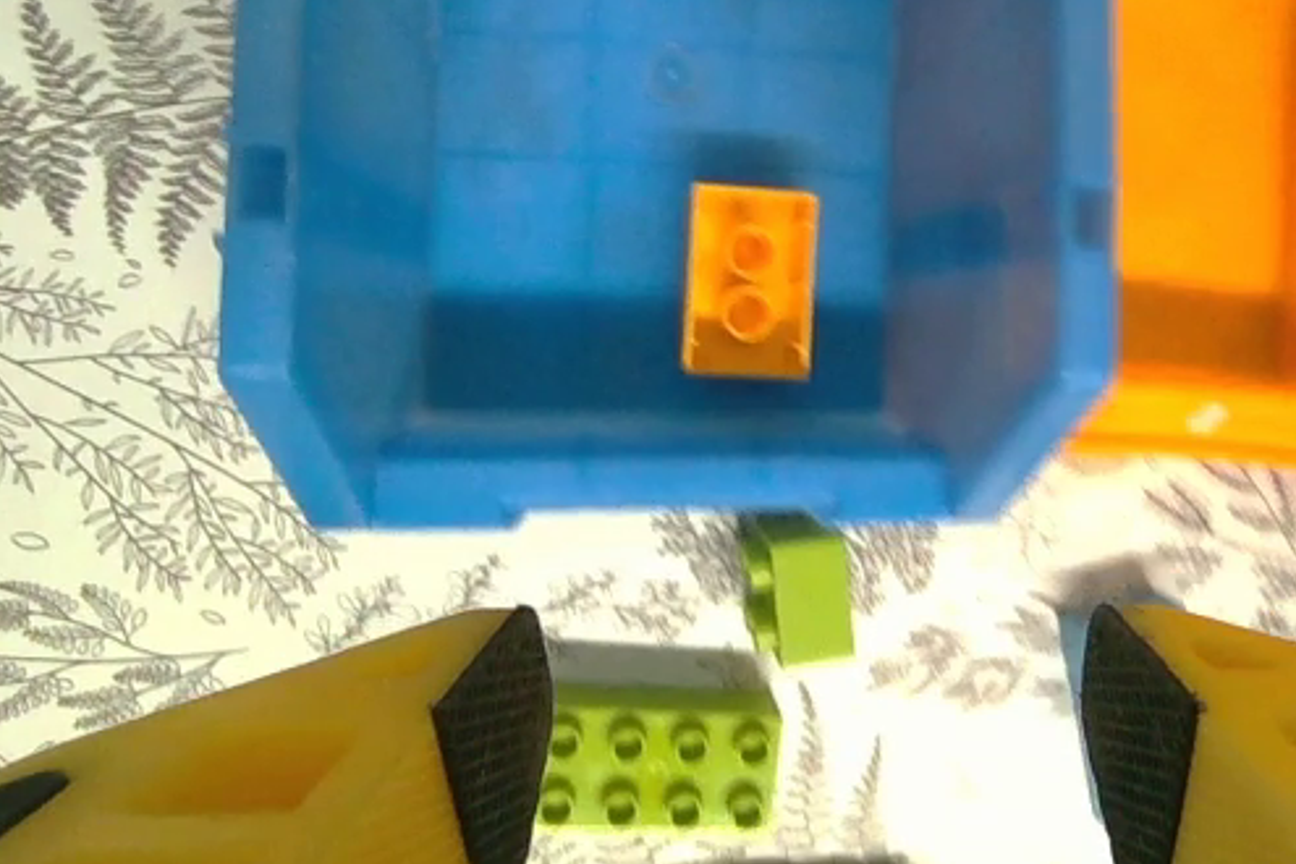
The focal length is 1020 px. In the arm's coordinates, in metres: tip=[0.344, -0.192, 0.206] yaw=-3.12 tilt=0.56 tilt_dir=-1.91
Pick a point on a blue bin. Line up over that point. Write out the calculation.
Blue bin: pixel (318, 176)
Where the gripper would land: (682, 477)
Error right in the image ~ -0.066 m
Error up in the image ~ 0.058 m
Image right, in the arm's axes = (cos(yaw), sin(yaw)) = (cos(-3.12), sin(-3.12)) = (-1.000, -0.022)
Image up, in the arm's axes = (-sin(yaw), cos(yaw)) = (0.022, -1.000)
Move = error right * image right + error up * image up = -0.066 * (-1.000, -0.022) + 0.058 * (0.022, -1.000) = (0.067, -0.057) m
New position = tip + move = (0.344, -0.192) + (0.067, -0.057) = (0.411, -0.249) m
Distance to move = sqrt(0.067**2 + (-0.057)**2) = 0.088 m
Lined up to begin with (within 0.02 m)? 0.088 >= 0.02, so no
